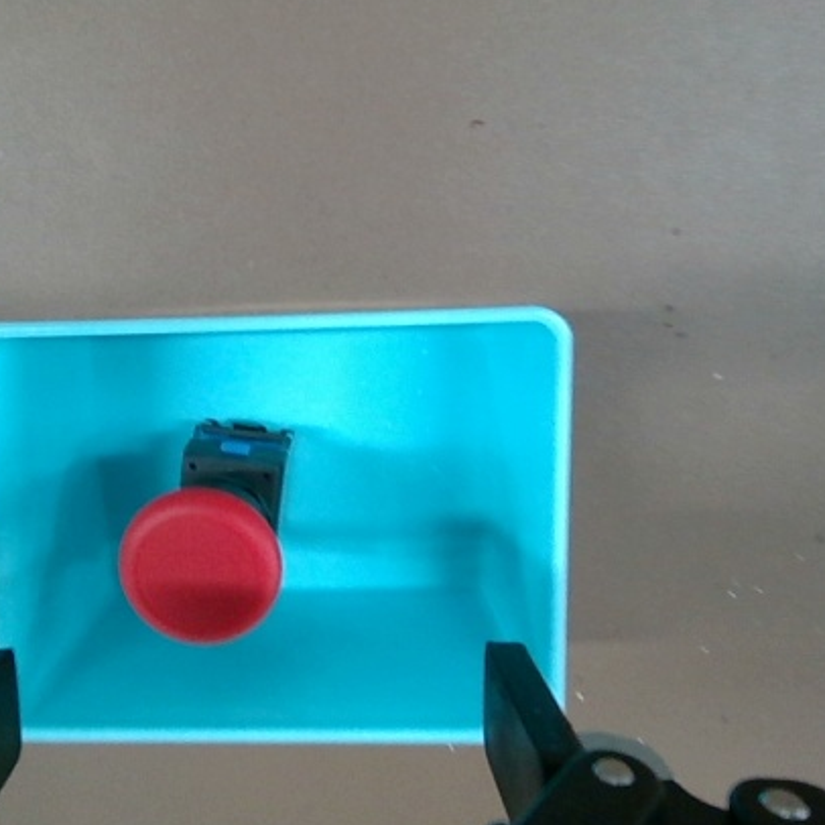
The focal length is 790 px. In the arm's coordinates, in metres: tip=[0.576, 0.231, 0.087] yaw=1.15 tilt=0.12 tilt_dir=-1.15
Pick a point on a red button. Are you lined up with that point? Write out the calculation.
Red button: at (202, 551)
Where the gripper would land: (268, 613)
Offset right in the image ≈ -0.015 m
Offset up in the image ≈ 0.015 m
Image right, in the arm's axes = (cos(yaw), sin(yaw)) = (cos(1.15), sin(1.15)) = (0.408, 0.913)
Image up, in the arm's axes = (-sin(yaw), cos(yaw)) = (-0.913, 0.408)
Move = offset right · image right + offset up · image up = -0.015 · (0.408, 0.913) + 0.015 · (-0.913, 0.408) = (-0.020, -0.008) m
New position = tip + move = (0.576, 0.231) + (-0.020, -0.008) = (0.556, 0.223) m
Length of the move = √((-0.020)² + (-0.008)²) = 0.022 m
Lined up (within 0.02 m)? 0.022 ≥ 0.02, so no
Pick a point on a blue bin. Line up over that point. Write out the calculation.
Blue bin: at (427, 484)
Where the gripper would land: (268, 613)
Offset right in the image ≈ 0.043 m
Offset up in the image ≈ 0.006 m
Image right, in the arm's axes = (cos(yaw), sin(yaw)) = (cos(1.15), sin(1.15)) = (0.408, 0.913)
Image up, in the arm's axes = (-sin(yaw), cos(yaw)) = (-0.913, 0.408)
Move = offset right · image right + offset up · image up = 0.043 · (0.408, 0.913) + 0.006 · (-0.913, 0.408) = (0.012, 0.042) m
New position = tip + move = (0.576, 0.231) + (0.012, 0.042) = (0.588, 0.273) m
Length of the move = √(0.012² + 0.042²) = 0.044 m
Lined up already (within 0.02 m)? 0.044 ≥ 0.02, so no
